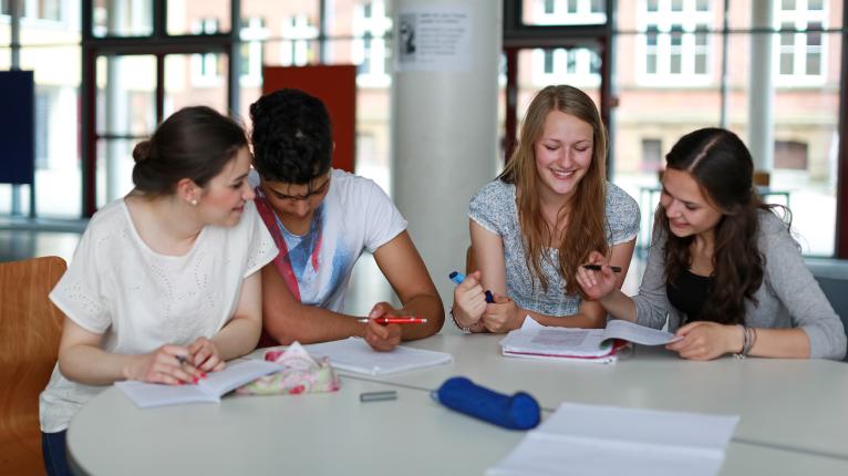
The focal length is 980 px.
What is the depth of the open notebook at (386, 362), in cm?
211.9
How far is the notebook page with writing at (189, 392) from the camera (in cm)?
181.5
